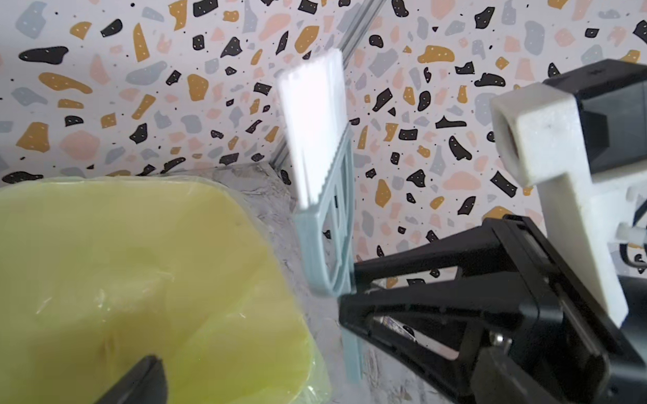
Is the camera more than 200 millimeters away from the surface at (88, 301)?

Yes.

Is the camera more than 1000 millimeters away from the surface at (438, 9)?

No.

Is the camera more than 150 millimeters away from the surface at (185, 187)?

Yes.

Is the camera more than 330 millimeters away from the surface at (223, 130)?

Yes.

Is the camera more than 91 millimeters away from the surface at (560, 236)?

Yes.

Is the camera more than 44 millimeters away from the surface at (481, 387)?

Yes.

